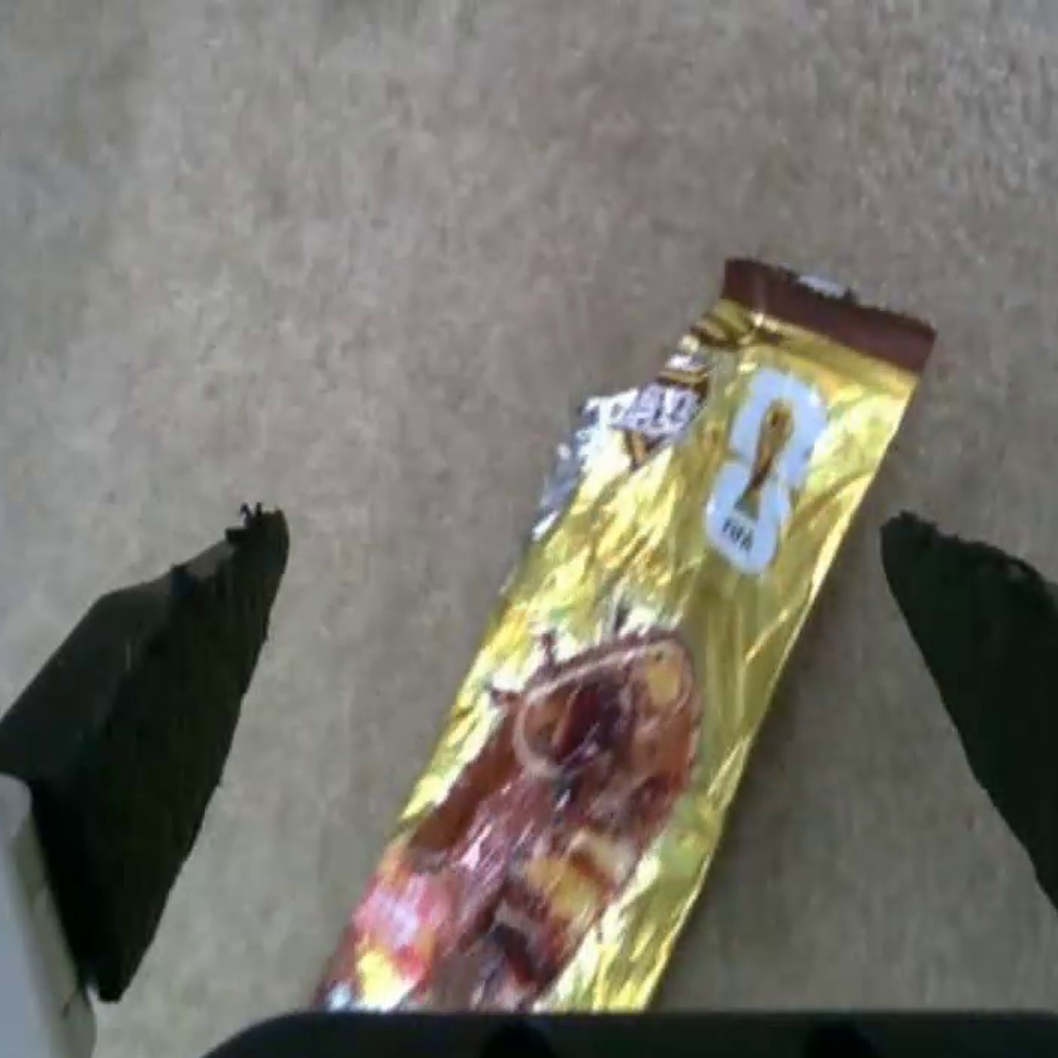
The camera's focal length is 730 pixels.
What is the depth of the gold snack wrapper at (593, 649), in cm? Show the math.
Actual size ≈ 7.0 cm
Edges: (501, 606), (757, 727)
Size in pixels = √((757 − 501)² + (727 − 606)²) = 283 px
Depth = focal length × actual size ÷ size in pixels = 730 × 7.0 ÷ 283 = 18.1 cm
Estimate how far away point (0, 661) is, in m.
0.278
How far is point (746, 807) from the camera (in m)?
0.172
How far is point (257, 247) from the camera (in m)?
0.252
